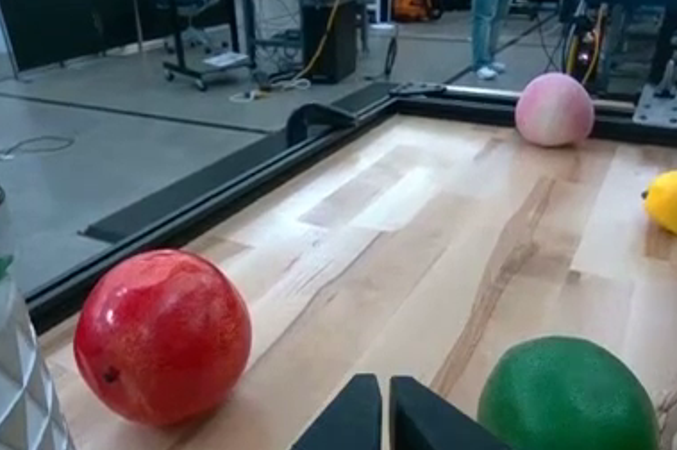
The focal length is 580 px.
With respect to the gripper tips, the lateral displacement of the green lime at (563, 406) is 0.073 m right.
Projected onto the approach axis, the distance from the fingertips to the green lime at (563, 406) comes to 0.087 m.
Laterally, the red apple at (161, 343) lies away from the gripper tips by 0.084 m left.
